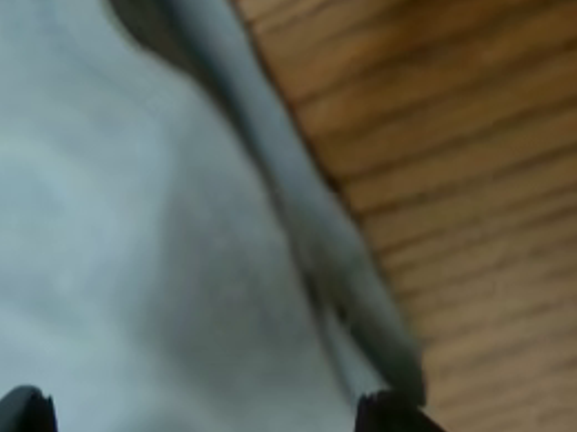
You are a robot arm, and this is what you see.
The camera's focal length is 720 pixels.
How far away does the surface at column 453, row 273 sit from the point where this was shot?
approximately 15.0 centimeters
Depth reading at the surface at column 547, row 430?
approximately 16.4 centimeters
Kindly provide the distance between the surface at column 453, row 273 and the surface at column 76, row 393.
approximately 9.0 centimeters
